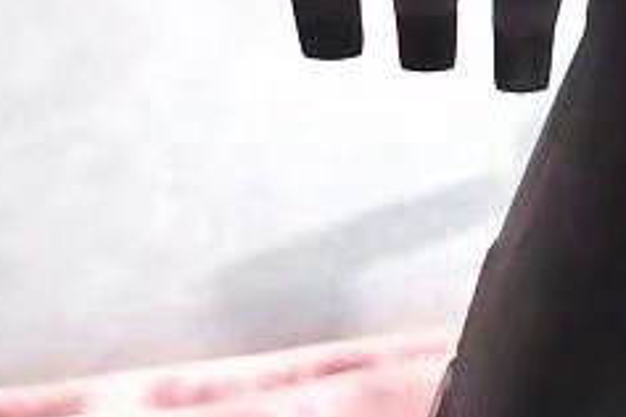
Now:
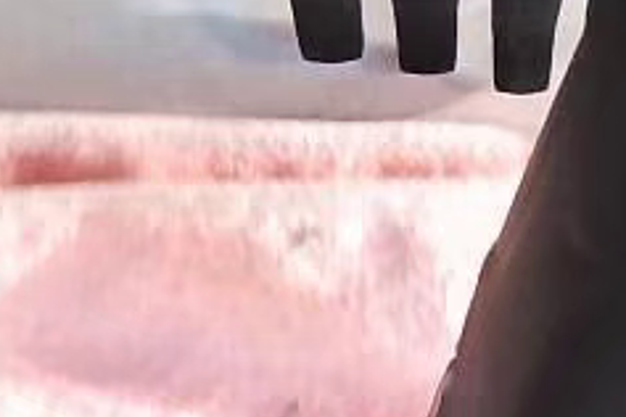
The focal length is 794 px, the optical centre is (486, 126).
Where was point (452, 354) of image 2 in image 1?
on the gripper
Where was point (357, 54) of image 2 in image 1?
on the gripper
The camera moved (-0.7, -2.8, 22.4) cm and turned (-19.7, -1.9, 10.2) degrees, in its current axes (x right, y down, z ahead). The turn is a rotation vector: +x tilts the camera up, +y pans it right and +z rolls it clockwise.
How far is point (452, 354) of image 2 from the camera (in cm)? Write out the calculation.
Match in image 1: it moves with the camera, so can't triangulate
Depth ≈ 6.7 cm
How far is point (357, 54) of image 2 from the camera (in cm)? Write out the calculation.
Match in image 1: it moves with the camera, so can't triangulate
Depth ≈ 5.8 cm
